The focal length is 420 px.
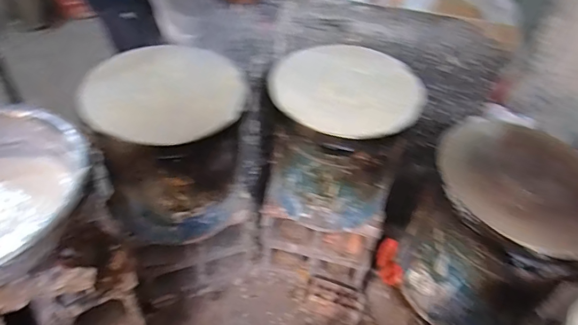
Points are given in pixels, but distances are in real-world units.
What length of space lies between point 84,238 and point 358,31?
0.90 metres

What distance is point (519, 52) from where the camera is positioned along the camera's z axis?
115.5 cm

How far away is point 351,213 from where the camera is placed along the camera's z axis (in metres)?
1.07

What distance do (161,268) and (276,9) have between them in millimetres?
810

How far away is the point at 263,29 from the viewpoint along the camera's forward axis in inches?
47.53

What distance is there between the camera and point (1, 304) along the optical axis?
29.58 inches

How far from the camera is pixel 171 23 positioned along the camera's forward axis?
3.684 feet

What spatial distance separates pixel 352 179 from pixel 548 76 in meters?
0.60

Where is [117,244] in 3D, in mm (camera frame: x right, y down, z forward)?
(-361, 173, 879)

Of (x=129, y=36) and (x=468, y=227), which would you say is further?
(x=129, y=36)

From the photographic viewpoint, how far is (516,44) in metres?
1.14

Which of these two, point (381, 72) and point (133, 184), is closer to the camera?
point (133, 184)

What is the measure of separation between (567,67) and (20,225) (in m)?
1.31

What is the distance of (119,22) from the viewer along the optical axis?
132.9cm

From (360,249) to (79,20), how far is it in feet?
6.98

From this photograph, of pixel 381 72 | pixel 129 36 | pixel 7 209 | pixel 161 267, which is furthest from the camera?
pixel 129 36

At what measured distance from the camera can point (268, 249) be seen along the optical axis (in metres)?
1.36

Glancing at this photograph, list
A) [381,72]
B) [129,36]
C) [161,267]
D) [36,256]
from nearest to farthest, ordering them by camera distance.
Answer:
1. [36,256]
2. [381,72]
3. [161,267]
4. [129,36]

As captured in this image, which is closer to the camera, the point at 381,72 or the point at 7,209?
the point at 7,209

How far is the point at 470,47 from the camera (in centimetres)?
117.2

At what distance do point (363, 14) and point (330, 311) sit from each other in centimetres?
88.6

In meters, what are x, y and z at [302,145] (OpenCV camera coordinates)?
(0.030, -0.040, 0.965)

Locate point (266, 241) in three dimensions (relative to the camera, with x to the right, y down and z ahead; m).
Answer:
(-0.072, 0.251, 1.317)
